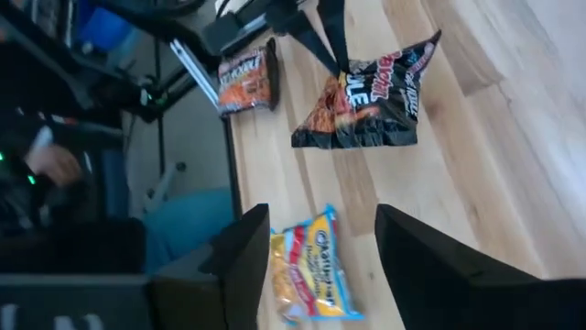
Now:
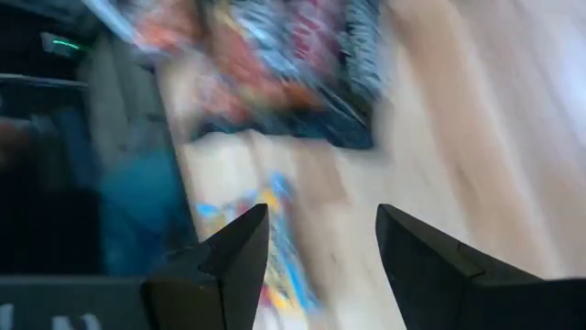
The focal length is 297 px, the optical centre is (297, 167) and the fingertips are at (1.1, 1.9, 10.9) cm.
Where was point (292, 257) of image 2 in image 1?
[340, 272]
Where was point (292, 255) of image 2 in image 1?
[340, 270]
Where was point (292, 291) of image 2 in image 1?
[338, 300]
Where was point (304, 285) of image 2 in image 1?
[347, 297]
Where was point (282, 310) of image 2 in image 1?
[327, 316]
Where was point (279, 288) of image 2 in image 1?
[327, 297]
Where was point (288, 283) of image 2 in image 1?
[336, 293]
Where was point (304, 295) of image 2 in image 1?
[348, 304]
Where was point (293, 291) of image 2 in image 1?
[339, 300]
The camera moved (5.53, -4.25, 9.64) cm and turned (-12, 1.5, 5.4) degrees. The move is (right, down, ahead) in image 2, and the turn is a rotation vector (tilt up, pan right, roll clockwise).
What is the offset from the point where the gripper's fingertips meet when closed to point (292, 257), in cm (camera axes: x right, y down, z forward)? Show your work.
Same point in image 1: (340, 272)
Lens distortion: small
With the camera's turn undone = (340, 272) rotated by (12, -1.5, -5.4) degrees = (337, 202)
Disparity in y = 202 - 257 = -55 px
Pixels from centre = 202 - 167 = 35 px
Depth = (focal length * move down - pixels from centre * move ahead) / disparity = (297 * (-4.25) - 35 * 9.64) / (-55) = (-1262.25 - 337.4) / (-55) = -1599.65 / (-55) = 29.1 cm
Right of the camera = (x - centre x) * depth / focal length = (292 - 297) * 29.1 / 297 = -0.5 cm
Down from the camera = (y - centre y) * depth / focal length = (257 - 167) * 29.1 / 297 = 8.8 cm
Offset = (right, down, depth) - fingertips = (-0.5, 8.8, 29.1) - (1.1, 1.9, 10.9) = (-1.6, 6.9, 18.2) cm
Would closing now pinch that exact spot? no
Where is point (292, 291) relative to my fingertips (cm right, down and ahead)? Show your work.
Same point in image 1: (338, 300)
Lens distortion: small
With the camera's turn undone = (338, 300) rotated by (12, -1.5, -5.4) degrees = (336, 227)
Disparity in y = 227 - 291 = -64 px
Pixels from centre = 227 - 167 = 60 px
Depth = (focal length * move down - pixels from centre * move ahead) / disparity = (297 * (-4.25) - 60 * 9.64) / (-64) = (-1262.25 - 578.4) / (-64) = -1840.65 / (-64) = 28.8 cm
Right of the camera: about -0.5 cm
Down from the camera: about 12.2 cm
Offset = (right, down, depth) - fingertips = (-0.5, 12.2, 28.8) - (1.1, 1.9, 10.9) = (-1.6, 10.3, 17.9) cm
Would closing now pinch that exact spot? no
